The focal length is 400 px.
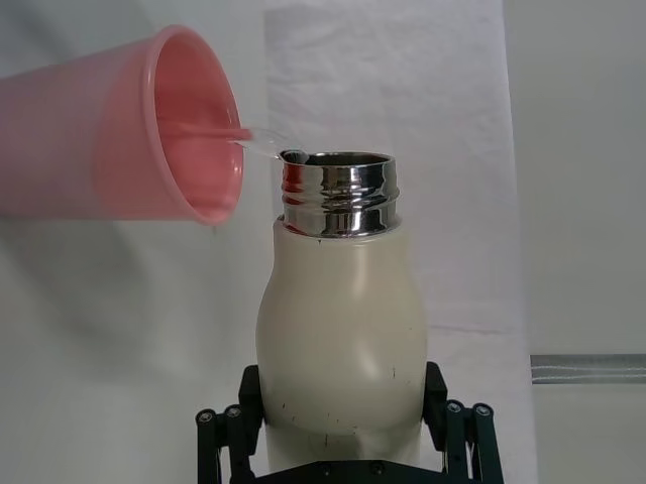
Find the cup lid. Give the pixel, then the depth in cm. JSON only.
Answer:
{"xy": [132, 141], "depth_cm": 11.2}

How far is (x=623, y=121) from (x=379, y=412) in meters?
0.836

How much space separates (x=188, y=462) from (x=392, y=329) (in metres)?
0.210

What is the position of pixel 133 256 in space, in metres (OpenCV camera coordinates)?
(-0.110, 0.005, 0.225)

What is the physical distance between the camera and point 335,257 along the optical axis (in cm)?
13.1

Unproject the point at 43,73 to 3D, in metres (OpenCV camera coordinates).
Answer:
(-0.091, -0.057, 0.127)

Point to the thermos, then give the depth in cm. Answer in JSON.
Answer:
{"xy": [340, 334], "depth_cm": 13.5}

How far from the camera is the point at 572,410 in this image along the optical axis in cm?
69.8

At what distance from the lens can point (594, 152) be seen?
728 mm

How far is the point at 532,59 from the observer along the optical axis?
0.748 m

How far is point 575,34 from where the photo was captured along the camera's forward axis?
0.736 meters

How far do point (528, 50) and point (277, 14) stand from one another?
0.494m

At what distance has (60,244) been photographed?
0.177 m

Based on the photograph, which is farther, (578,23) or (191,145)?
(578,23)

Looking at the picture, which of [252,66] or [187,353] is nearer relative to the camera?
[187,353]

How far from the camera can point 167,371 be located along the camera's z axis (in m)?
0.250

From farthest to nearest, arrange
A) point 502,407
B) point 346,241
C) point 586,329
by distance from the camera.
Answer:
point 586,329 → point 502,407 → point 346,241

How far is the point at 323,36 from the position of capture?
0.550m

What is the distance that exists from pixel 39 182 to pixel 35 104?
0.024 m
